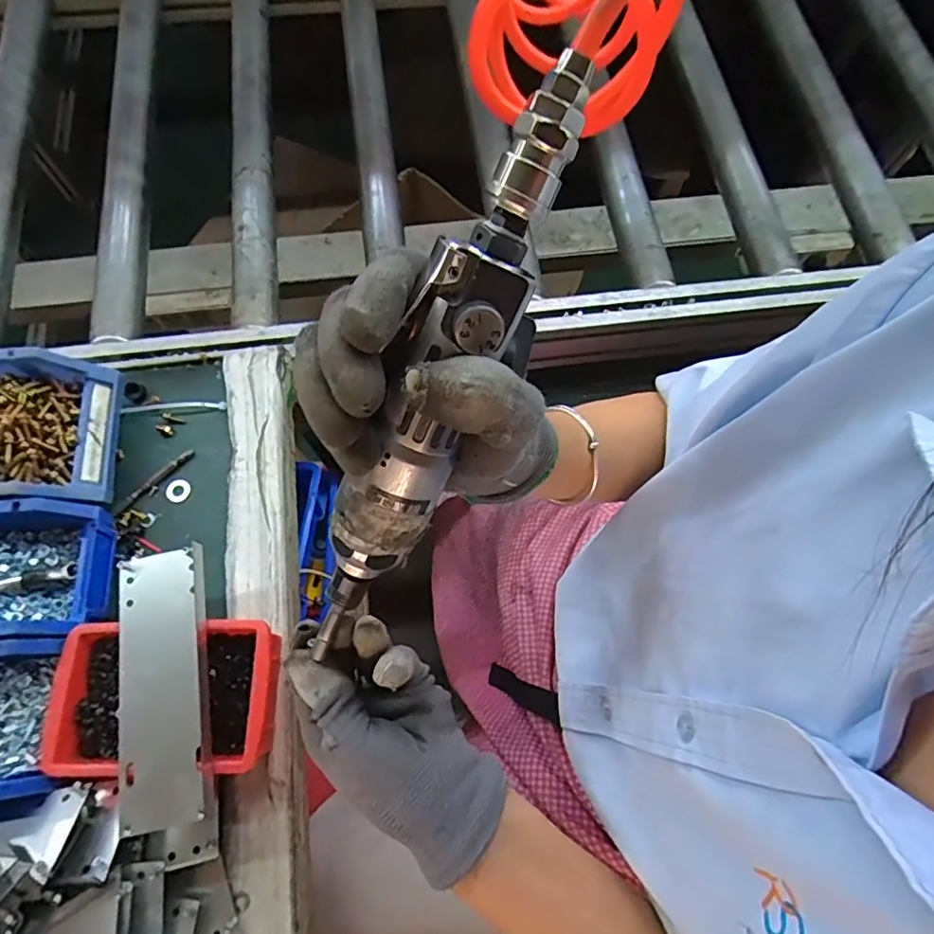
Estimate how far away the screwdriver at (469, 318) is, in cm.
22.4
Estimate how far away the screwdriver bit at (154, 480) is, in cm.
49.8
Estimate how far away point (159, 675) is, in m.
0.39
